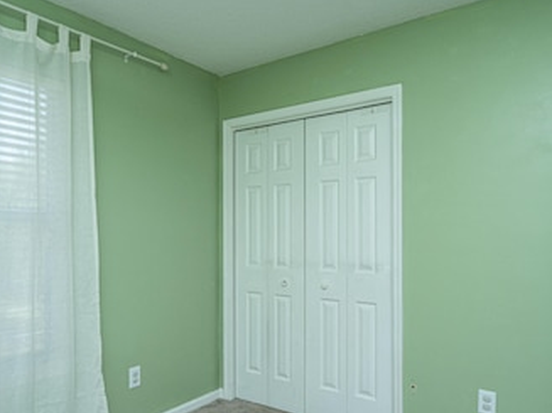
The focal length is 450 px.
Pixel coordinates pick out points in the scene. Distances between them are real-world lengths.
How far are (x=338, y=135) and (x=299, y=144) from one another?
0.28 metres

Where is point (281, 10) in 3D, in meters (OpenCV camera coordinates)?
(0.02, -1.05, 2.42)

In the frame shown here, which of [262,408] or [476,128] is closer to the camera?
[476,128]

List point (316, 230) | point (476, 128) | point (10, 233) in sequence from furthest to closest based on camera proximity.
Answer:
point (316, 230), point (476, 128), point (10, 233)

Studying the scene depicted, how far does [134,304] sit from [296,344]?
1097 mm

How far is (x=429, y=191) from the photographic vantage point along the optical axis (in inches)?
98.3

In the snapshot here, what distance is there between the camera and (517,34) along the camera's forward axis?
2284 millimetres

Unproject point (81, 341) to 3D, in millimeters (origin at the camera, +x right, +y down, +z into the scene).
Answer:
(-1015, 704, 2285)

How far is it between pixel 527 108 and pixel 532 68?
20 cm

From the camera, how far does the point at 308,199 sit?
2.96 metres

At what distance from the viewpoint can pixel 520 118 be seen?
89.1 inches

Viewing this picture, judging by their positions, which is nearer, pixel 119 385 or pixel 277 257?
pixel 119 385

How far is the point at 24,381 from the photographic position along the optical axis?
2006 mm

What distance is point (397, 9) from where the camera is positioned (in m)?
2.45

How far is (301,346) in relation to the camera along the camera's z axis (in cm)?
298

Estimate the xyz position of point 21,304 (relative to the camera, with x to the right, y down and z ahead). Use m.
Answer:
(-1.18, 0.45, 2.01)

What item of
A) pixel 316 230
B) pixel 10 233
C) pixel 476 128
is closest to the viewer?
pixel 10 233

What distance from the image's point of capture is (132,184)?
8.75 feet

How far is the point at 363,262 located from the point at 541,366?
1.01 meters

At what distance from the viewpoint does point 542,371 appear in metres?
2.17

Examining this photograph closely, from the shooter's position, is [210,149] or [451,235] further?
[210,149]

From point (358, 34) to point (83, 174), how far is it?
1791mm

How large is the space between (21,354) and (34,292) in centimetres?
28
